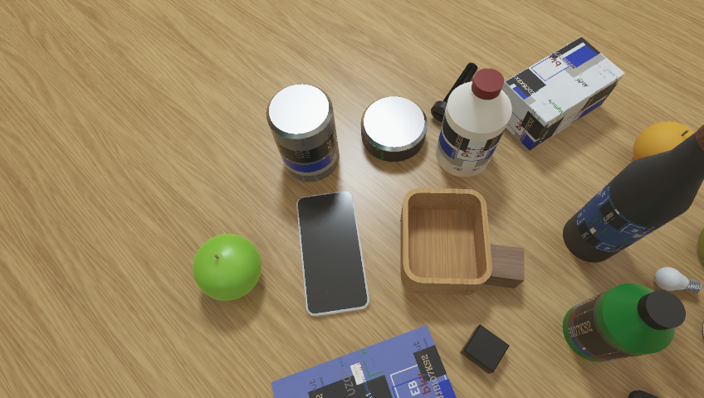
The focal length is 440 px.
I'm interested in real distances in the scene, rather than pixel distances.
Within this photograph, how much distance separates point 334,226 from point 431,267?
0.124 m

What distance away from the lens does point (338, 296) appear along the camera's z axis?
49.5 centimetres

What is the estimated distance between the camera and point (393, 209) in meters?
0.545

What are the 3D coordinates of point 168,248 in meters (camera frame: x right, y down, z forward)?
(-0.225, 0.060, 0.538)

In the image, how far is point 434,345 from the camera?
1.530ft

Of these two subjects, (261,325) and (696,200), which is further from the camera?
(696,200)

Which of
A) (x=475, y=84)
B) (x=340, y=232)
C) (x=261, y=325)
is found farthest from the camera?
(x=340, y=232)

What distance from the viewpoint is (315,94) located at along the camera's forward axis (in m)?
0.488

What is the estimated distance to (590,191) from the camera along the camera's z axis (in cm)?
54.3

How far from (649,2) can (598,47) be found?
0.130 m

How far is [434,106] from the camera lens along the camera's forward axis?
0.576 meters

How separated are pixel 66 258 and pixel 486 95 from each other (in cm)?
52.6

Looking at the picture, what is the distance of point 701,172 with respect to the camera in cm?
33.6

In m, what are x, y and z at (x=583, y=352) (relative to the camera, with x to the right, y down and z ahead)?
(0.238, 0.159, 0.452)

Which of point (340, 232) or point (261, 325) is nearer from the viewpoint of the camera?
point (261, 325)

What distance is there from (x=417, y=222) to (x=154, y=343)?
0.331m

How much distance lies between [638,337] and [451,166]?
264mm

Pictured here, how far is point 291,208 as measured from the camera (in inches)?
21.74

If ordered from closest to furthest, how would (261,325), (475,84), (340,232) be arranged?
(475,84)
(261,325)
(340,232)

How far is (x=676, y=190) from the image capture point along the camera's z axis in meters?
0.359

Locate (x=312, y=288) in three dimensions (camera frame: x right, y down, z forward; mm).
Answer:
(-45, 102, 500)

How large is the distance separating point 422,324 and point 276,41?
46.5 centimetres

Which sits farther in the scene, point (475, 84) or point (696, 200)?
point (696, 200)
